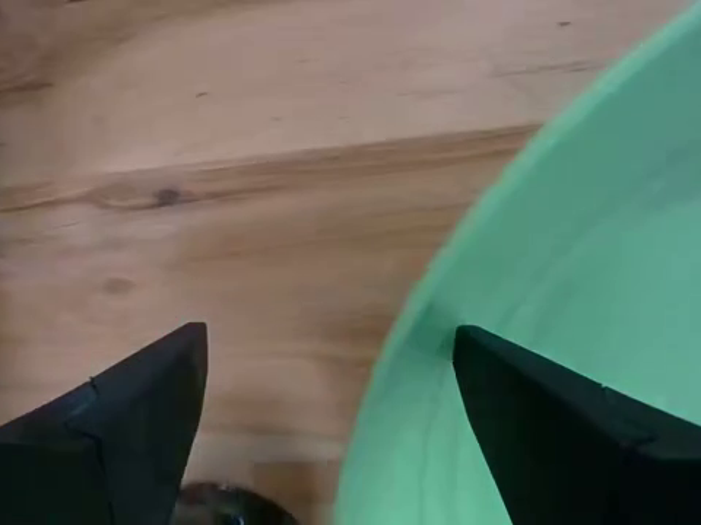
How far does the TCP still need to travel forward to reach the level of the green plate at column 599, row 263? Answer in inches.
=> 0.5 inches or so.
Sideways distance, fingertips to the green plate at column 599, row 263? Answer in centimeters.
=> From here, 6.5 centimeters right.
